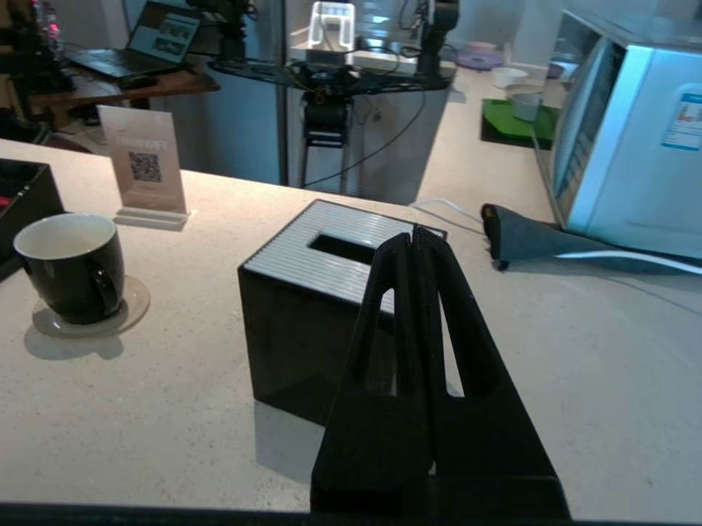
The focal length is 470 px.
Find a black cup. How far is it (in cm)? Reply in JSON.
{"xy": [72, 267], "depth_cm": 44.8}
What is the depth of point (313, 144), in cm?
157.4
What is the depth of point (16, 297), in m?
0.532
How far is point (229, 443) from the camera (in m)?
0.398
